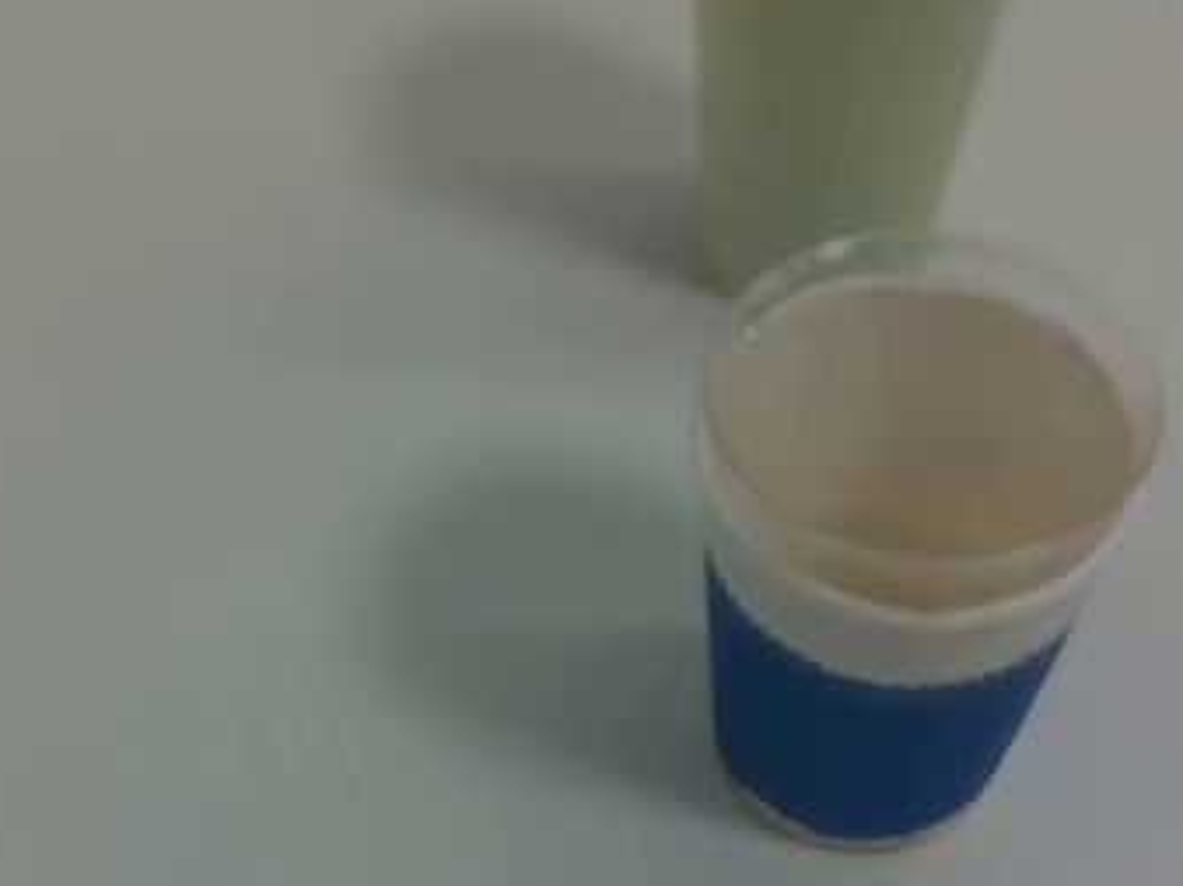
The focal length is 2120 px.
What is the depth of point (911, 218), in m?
0.477
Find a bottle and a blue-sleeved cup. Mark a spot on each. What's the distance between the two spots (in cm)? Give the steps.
Bottle: pixel (845, 12), depth ≈ 41.0 cm
Blue-sleeved cup: pixel (929, 414), depth ≈ 37.8 cm
Gap in the image plane ≈ 8.3 cm
Depth gap = 41.0 - 37.8 = 3.2 cm
Straight-line distance = √(gap in the image plane² + depth gap²) = √(8.3² + 3.2²) = 8.9 cm
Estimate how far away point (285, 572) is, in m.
0.456
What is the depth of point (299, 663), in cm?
44.1
